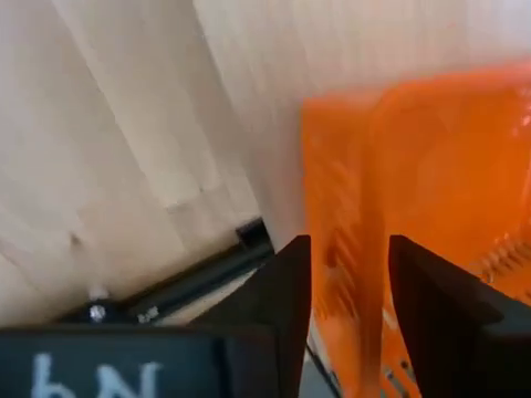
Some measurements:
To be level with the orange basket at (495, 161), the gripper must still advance 13.3 centimeters.
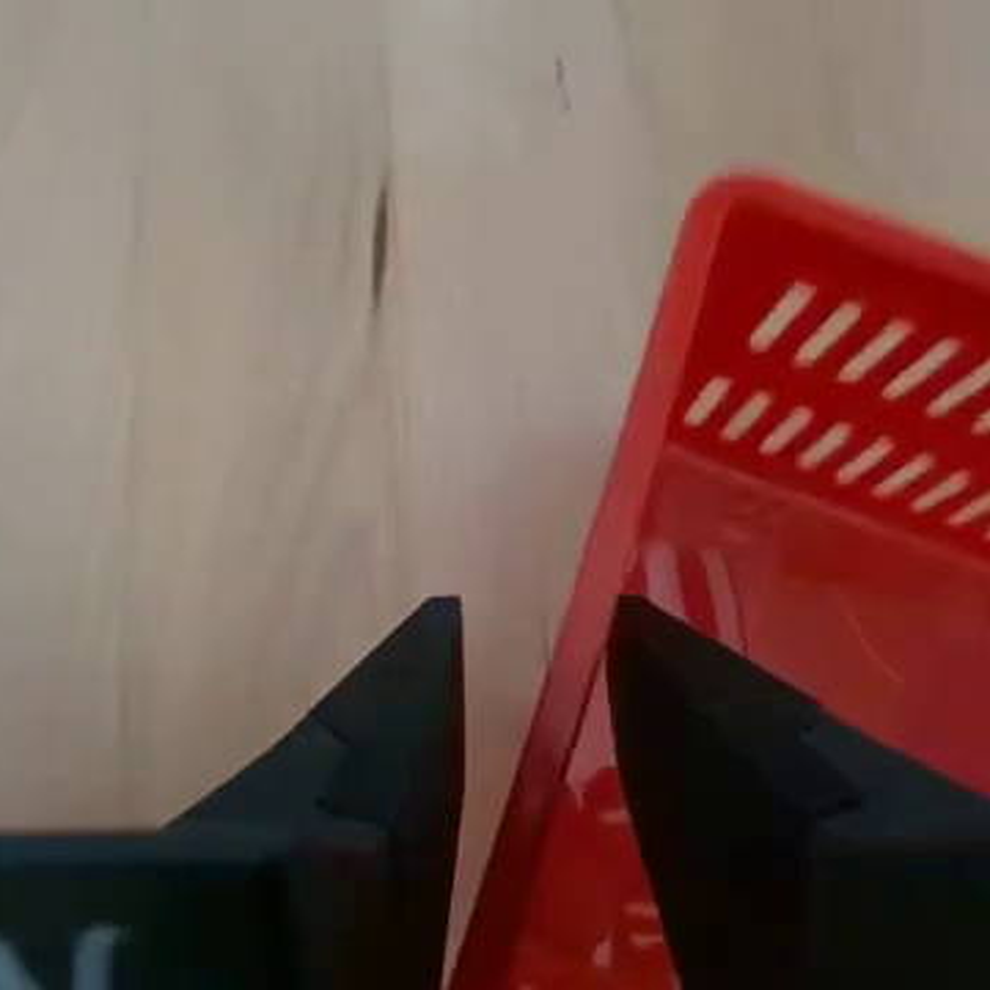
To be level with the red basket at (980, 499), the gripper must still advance 4.3 centimeters.
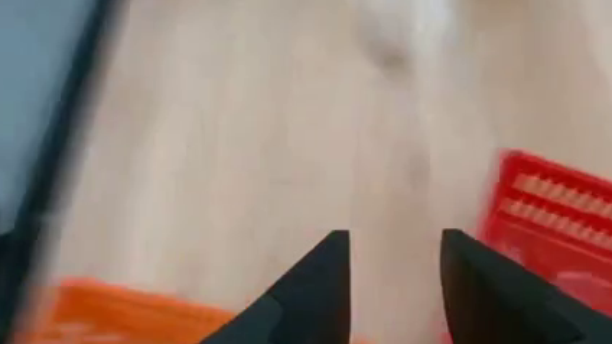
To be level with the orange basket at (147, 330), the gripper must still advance 8.3 centimeters.
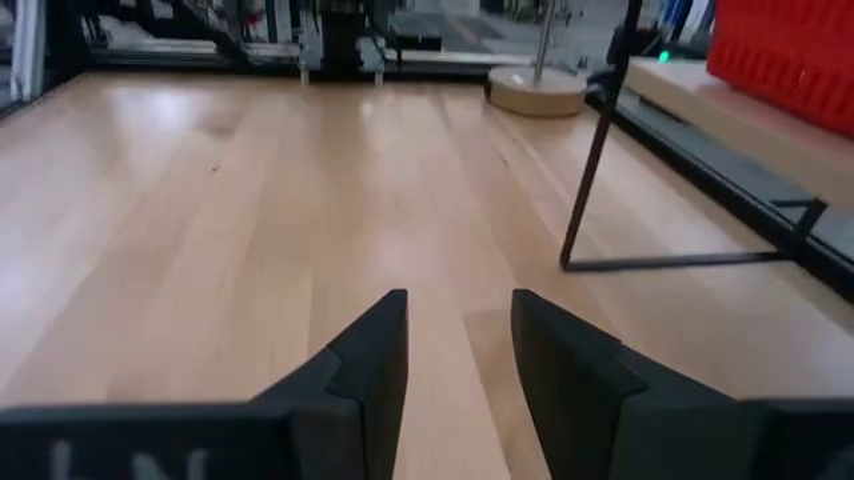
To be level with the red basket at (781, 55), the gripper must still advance 9.8 centimeters.
